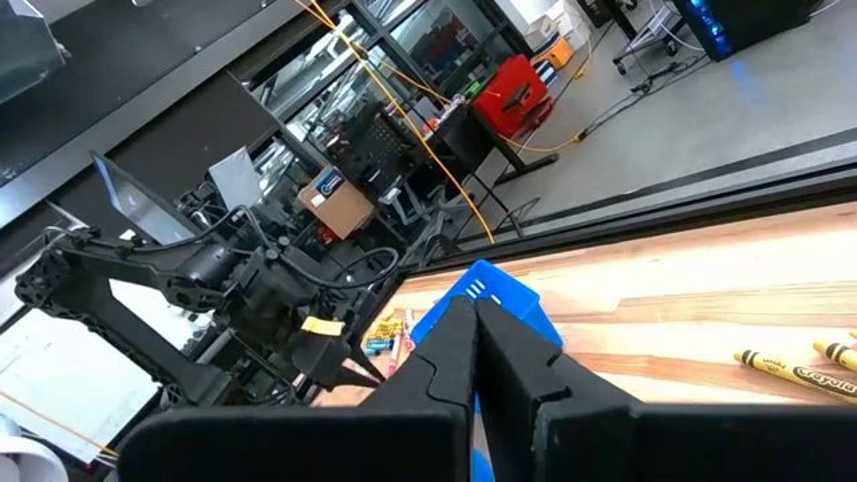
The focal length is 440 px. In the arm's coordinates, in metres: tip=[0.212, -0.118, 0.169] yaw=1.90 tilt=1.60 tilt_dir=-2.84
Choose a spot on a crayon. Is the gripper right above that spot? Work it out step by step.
Crayon: pixel (798, 375)
Spot straight below the gripper: below the picture
Error right in the picture ≈ 0.069 m
Error up in the picture ≈ 0.088 m
Picture right, in the arm's axes = (cos(yaw), sin(yaw)) = (cos(1.90), sin(1.90)) = (-0.323, 0.946)
Picture up, in the arm's axes = (-sin(yaw), cos(yaw)) = (-0.946, -0.323)
Move = error right · picture right + error up · picture up = 0.069 · (-0.323, 0.946) + 0.088 · (-0.946, -0.323) = (-0.106, 0.037) m
Goal = tip + move = (0.212, -0.118) + (-0.106, 0.037) = (0.106, -0.081) m
Length of the move = √((-0.106)² + 0.037²) = 0.112 m
Lined up (within 0.02 m)? 0.112 ≥ 0.02, so no
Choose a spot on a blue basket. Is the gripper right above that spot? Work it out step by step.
Blue basket: pixel (484, 283)
Spot straight below the gripper: below the picture
Error right in the picture ≈ -0.070 m
Error up in the picture ≈ 0.342 m
Picture right, in the arm's axes = (cos(yaw), sin(yaw)) = (cos(1.90), sin(1.90)) = (-0.323, 0.946)
Picture up, in the arm's axes = (-sin(yaw), cos(yaw)) = (-0.946, -0.323)
Move = error right · picture right + error up · picture up = -0.070 · (-0.323, 0.946) + 0.342 · (-0.946, -0.323) = (-0.301, -0.177) m
Goal = tip + move = (0.212, -0.118) + (-0.301, -0.177) = (-0.089, -0.295) m
Length of the move = √((-0.301)² + (-0.177)²) = 0.349 m
Lined up (within 0.02 m)? 0.349 ≥ 0.02, so no
